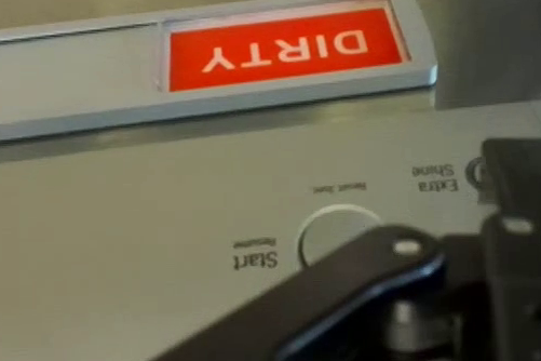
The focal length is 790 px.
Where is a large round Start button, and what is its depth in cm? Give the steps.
Pixel: (338, 221)
Endpoints: (298, 247), (363, 208)
Span in the image = √((363 − 298)² + (247 − 208)²) = 76 px
Actual span ≈ 1.9 cm
Distance from the camera = focal length × actual span / span in the image = 790 × 1.9 / 76 = 19.8 cm
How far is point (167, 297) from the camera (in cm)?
19.1
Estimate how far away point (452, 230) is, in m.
0.200
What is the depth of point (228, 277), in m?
0.193
